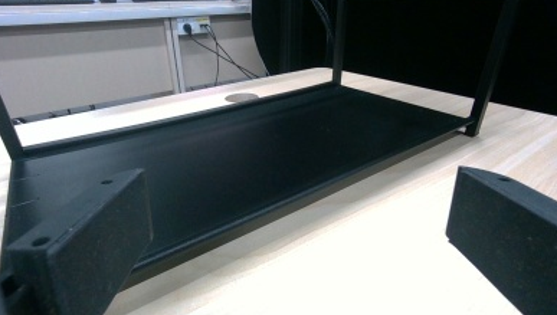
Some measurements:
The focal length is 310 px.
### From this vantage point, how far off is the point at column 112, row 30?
The point at column 112, row 30 sits about 110.3 cm away.

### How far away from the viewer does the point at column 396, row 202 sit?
About 16.8 cm from the camera.

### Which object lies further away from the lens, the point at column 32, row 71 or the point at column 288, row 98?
The point at column 32, row 71 is more distant.

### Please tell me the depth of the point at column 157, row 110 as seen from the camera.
I'd say 30.6 cm.

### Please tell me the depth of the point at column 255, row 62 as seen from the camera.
Depth: 155.9 cm.

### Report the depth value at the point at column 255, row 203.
Around 15.2 cm.

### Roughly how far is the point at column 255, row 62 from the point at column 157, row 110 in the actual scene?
132.4 cm

